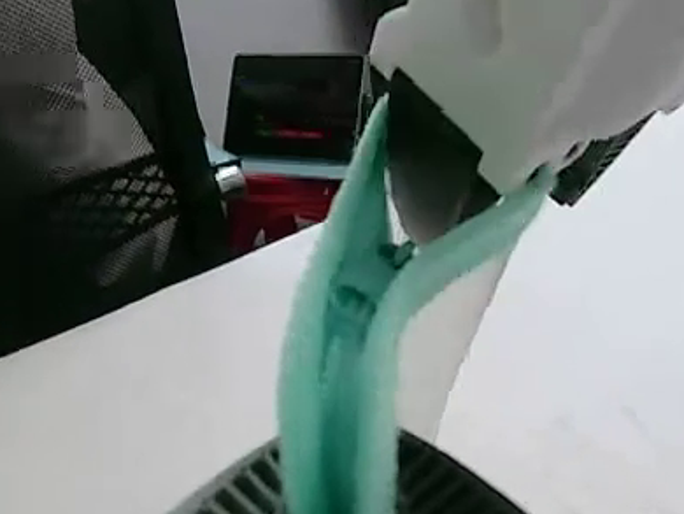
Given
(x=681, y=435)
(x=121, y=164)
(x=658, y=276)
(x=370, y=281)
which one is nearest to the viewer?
(x=370, y=281)

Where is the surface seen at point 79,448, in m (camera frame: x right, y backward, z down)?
(-0.141, -0.433, 0.103)

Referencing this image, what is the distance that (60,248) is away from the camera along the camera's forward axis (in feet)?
2.589

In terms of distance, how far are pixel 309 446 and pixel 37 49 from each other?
2.221 ft

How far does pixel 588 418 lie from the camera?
0.385 m

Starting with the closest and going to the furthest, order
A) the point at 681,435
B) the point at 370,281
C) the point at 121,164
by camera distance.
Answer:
the point at 370,281 → the point at 681,435 → the point at 121,164

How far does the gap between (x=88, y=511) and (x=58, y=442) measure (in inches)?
2.47

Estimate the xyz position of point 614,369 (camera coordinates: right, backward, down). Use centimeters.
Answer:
(14.5, -41.4, 6.0)

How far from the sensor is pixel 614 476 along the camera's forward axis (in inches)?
13.79

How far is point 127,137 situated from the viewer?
0.787 metres

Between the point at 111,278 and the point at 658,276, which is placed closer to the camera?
the point at 658,276

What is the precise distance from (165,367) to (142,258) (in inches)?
14.55

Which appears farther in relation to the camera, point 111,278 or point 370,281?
point 111,278

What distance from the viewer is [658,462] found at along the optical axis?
35.4 centimetres

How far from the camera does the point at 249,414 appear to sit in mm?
431

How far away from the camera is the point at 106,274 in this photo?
32.09 inches

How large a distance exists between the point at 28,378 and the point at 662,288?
0.392 meters

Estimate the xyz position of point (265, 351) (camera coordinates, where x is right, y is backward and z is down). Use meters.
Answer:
(-0.046, -0.479, 0.057)

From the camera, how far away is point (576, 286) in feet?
1.596

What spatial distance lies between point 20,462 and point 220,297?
165 millimetres

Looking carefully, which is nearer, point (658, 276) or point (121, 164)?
point (658, 276)

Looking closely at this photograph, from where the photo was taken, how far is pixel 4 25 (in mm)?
686

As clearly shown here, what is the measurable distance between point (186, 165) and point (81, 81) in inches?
5.24
